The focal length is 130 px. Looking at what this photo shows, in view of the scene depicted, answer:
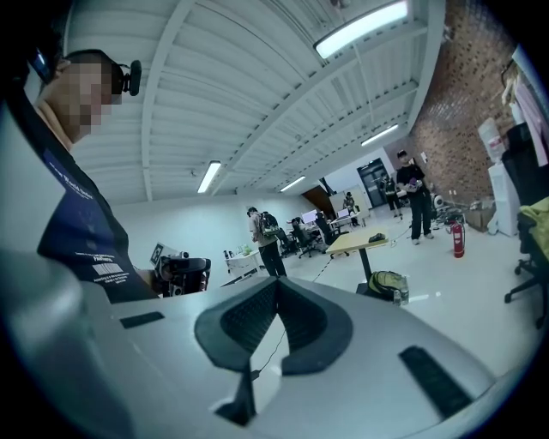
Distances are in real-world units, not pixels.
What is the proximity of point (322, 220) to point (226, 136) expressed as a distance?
2.892m

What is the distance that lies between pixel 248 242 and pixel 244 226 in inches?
21.14

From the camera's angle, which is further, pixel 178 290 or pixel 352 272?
pixel 352 272

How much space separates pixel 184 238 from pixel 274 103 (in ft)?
11.941

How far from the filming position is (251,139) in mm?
2269

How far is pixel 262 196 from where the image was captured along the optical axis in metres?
5.221

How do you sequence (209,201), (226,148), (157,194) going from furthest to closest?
(209,201) > (157,194) > (226,148)

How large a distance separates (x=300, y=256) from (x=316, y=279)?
180.2 centimetres

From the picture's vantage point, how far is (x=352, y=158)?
4228mm

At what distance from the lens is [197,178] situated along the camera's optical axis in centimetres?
304.2

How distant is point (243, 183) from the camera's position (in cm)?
448.1

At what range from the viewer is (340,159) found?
4.304 m

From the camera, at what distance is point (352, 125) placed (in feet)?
8.985

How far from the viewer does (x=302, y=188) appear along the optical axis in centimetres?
596.9

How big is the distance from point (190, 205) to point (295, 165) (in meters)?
3.641

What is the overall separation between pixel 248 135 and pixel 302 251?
383.0 cm

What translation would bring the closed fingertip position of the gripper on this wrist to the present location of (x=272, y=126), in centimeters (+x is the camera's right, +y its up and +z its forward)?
(-2.8, 156.3, 185.0)

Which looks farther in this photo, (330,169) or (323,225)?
(330,169)

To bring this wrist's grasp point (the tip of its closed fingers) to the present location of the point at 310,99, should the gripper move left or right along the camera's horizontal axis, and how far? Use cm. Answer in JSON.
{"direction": "right", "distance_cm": 64.0}

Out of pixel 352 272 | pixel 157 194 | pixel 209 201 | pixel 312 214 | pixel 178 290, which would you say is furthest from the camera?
pixel 312 214

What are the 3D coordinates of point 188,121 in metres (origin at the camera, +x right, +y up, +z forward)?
(-1.287, 1.397, 1.464)

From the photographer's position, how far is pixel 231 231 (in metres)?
3.925

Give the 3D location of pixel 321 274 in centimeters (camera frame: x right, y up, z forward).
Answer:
(93.3, -120.1, 235.3)

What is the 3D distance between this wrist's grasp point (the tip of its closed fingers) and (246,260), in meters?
3.716

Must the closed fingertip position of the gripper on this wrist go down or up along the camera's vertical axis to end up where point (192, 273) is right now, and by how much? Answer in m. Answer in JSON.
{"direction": "down", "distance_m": 0.081}

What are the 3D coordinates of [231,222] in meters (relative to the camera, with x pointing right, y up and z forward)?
(-1.386, -0.252, 4.011)

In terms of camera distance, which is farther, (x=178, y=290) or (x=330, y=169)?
(x=330, y=169)
